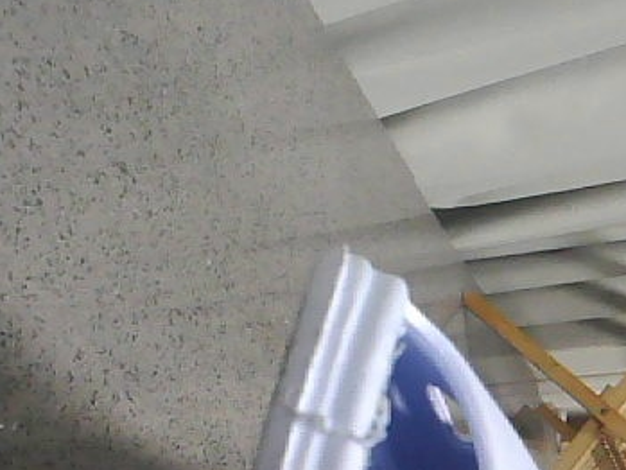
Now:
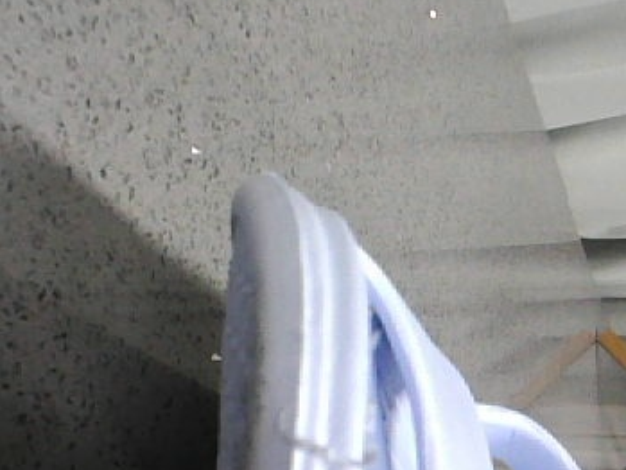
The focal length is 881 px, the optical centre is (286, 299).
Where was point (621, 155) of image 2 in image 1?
[454, 132]
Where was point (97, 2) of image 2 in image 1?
out of view
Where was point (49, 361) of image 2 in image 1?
out of view
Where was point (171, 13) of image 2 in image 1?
out of view
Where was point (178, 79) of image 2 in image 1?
out of view
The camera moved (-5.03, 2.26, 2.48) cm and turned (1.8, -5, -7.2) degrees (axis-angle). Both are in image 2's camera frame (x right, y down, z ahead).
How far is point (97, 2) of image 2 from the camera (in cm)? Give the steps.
In image 1: out of view, so can't triangulate
Depth ~ 22.3 cm
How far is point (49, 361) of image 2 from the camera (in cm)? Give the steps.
In image 1: out of view, so can't triangulate
Depth ~ 20.5 cm
